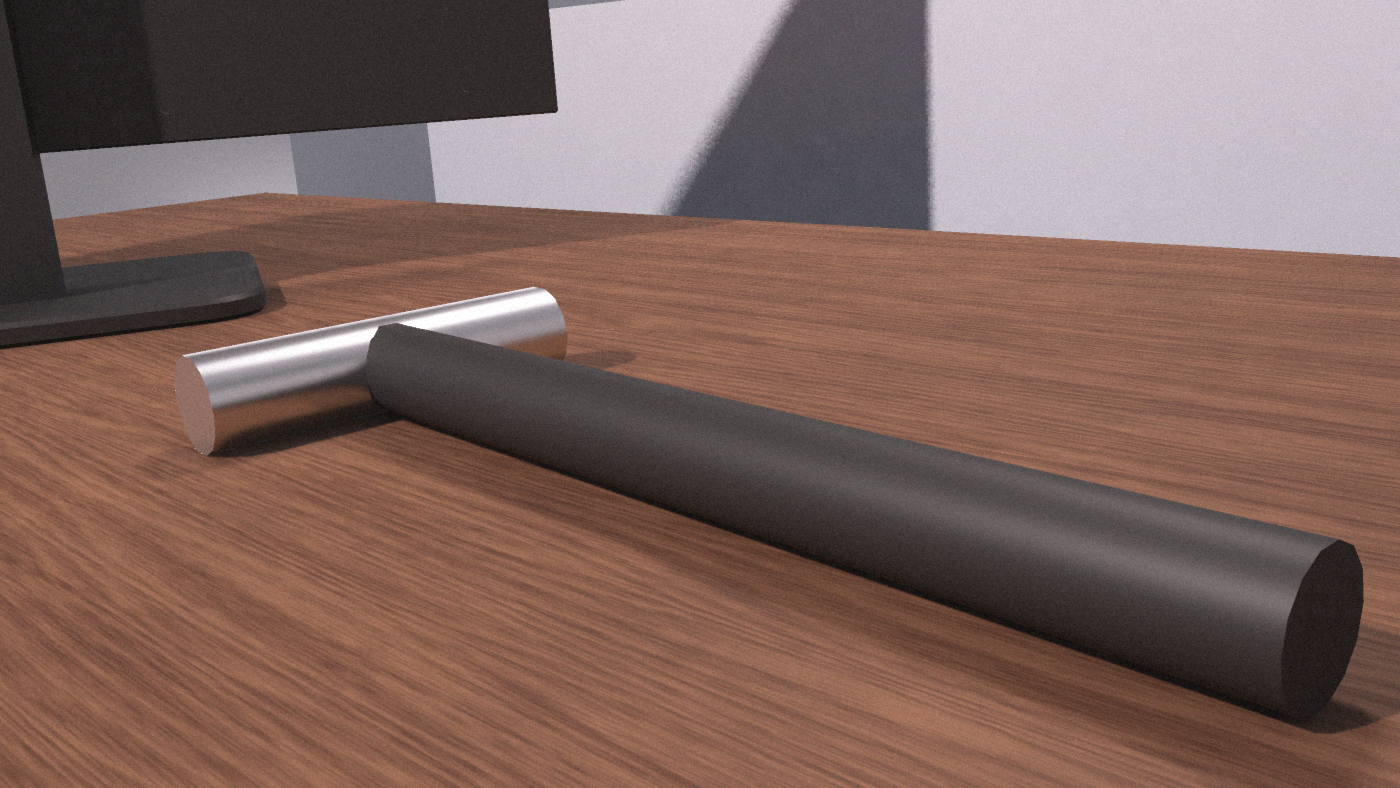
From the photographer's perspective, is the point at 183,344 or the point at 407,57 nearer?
the point at 183,344

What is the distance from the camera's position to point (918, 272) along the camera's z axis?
535mm

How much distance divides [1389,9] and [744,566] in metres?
0.576

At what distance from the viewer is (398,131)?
469.9 cm

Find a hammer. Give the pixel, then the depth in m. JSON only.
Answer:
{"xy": [826, 492], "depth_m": 0.224}

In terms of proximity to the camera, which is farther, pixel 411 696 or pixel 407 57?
pixel 407 57

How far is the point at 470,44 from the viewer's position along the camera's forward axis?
0.615 metres

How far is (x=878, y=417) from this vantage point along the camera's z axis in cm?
33.1

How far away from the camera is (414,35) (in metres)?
0.605

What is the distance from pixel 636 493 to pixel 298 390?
11.6 centimetres

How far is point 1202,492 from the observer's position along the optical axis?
10.37 inches

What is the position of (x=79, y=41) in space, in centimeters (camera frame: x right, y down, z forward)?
(-26.9, -15.3, 55.6)

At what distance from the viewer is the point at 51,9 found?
55.0 centimetres

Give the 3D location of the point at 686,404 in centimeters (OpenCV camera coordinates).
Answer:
(-0.3, 0.2, 26.1)

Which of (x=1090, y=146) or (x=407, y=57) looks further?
(x=1090, y=146)

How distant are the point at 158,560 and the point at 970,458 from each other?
0.545 ft

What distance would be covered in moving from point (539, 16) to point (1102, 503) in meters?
0.497

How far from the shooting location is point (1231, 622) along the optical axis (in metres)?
0.170
